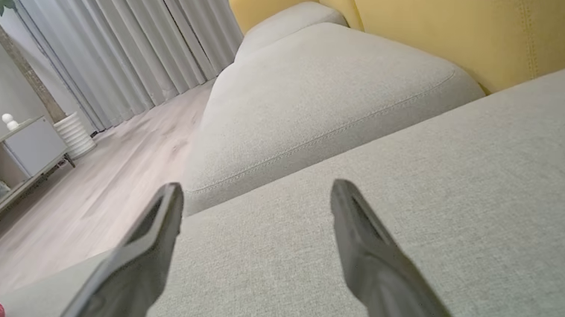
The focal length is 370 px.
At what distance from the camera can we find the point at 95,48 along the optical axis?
3.56 m

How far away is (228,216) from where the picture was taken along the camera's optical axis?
0.42 meters

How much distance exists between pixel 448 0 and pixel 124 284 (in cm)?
73.0

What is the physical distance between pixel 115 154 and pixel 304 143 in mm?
2455

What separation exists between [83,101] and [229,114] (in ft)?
11.72

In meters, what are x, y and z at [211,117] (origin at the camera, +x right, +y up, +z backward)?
(-0.181, 0.103, -0.923)

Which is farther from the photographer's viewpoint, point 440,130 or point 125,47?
point 125,47

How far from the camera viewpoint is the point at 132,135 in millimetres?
3024

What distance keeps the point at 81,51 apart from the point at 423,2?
370.3cm

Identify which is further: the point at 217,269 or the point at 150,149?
the point at 150,149

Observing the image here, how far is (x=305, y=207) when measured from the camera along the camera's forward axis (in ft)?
1.21

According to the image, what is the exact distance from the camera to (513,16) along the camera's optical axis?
527 mm

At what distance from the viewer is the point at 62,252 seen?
151.1 centimetres

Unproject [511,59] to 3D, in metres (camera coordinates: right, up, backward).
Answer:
(0.336, 0.146, -0.564)

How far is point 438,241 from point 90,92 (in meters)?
4.15

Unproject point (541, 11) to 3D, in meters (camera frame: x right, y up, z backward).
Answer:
(0.340, 0.194, -0.504)

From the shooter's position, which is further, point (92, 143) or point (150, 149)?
point (92, 143)

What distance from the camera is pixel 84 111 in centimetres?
381.0

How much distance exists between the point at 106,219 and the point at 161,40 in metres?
2.44

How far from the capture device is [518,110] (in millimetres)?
383

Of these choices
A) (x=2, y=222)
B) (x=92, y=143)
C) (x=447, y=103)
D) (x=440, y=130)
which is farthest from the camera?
(x=92, y=143)

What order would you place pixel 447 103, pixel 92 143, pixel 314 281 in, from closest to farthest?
pixel 314 281 → pixel 447 103 → pixel 92 143

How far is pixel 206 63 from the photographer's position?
3680mm
